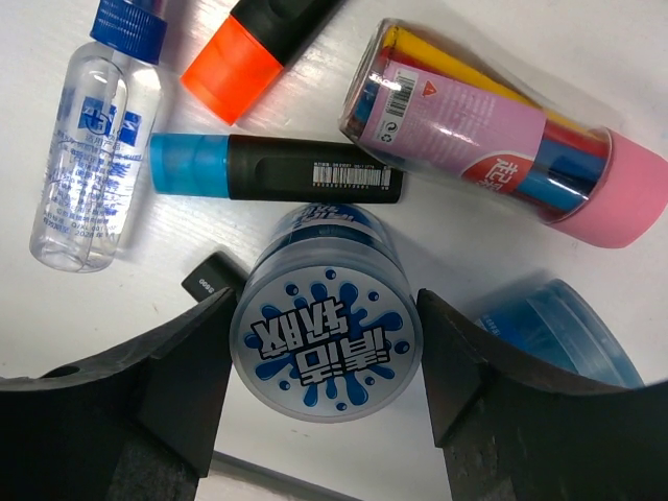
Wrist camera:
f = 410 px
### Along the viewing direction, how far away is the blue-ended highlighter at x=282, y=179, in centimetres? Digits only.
16.9

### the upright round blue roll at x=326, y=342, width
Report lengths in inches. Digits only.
2.3

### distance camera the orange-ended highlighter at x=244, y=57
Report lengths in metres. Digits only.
0.152

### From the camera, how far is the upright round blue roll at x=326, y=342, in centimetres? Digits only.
12.7

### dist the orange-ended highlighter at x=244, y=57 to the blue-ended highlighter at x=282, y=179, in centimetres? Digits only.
4.7

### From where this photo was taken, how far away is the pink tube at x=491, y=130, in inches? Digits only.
5.4

